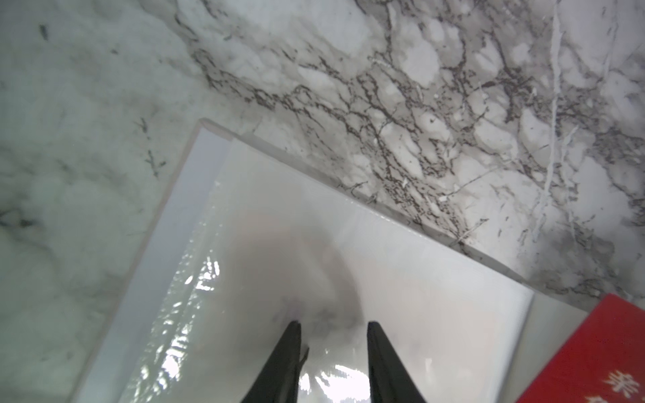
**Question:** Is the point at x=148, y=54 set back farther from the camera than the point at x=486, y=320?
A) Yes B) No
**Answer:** B

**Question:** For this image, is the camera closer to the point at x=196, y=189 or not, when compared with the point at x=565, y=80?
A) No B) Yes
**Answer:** B

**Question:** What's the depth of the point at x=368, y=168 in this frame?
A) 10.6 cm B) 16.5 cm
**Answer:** A

